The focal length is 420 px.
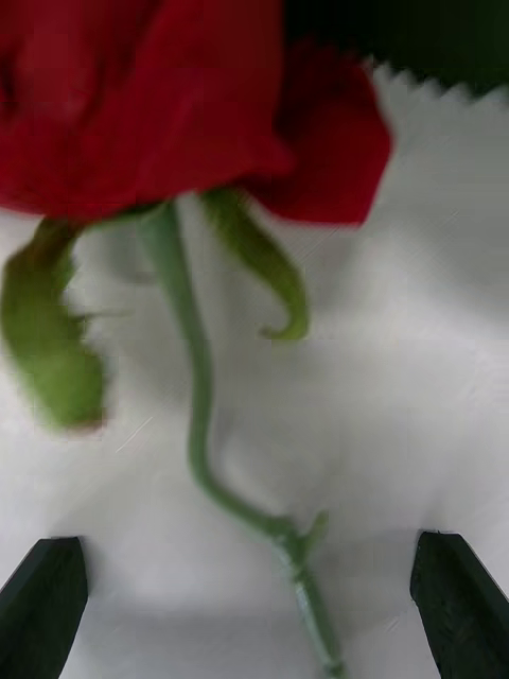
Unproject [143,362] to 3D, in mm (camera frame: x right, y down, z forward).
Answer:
(-22, 5, 85)

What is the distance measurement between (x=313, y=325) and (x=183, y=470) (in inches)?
1.63

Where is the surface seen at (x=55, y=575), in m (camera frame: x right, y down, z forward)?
(-0.043, 0.051, 0.089)

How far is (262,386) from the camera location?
8.6 cm

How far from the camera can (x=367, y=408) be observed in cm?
8.7

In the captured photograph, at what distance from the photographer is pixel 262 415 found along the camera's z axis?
0.09 metres

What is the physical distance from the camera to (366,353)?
0.09 m

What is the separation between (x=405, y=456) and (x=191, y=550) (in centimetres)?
5.2

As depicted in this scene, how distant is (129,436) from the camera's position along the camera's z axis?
8.7 centimetres

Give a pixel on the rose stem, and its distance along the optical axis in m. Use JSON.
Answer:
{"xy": [196, 414], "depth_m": 0.087}

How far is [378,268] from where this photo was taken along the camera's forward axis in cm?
8.2

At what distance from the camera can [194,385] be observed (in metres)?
0.09

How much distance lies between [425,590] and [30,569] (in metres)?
0.09

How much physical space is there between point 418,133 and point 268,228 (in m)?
0.03

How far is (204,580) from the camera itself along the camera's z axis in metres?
0.09
